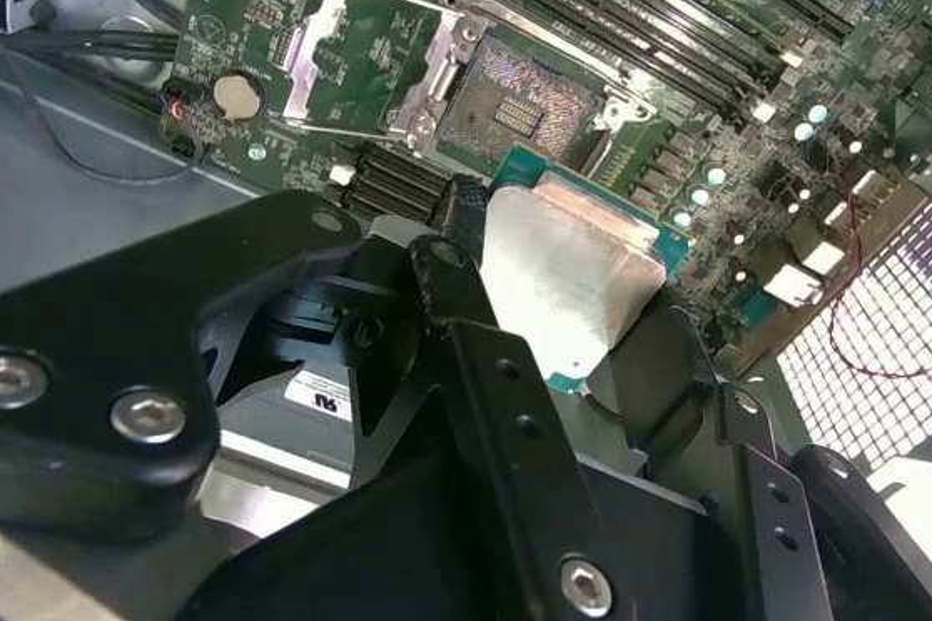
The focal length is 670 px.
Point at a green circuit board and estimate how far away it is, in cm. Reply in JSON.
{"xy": [809, 19], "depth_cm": 26.0}
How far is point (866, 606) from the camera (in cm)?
9.5
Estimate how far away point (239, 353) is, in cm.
9.7
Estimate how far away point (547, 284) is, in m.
0.14
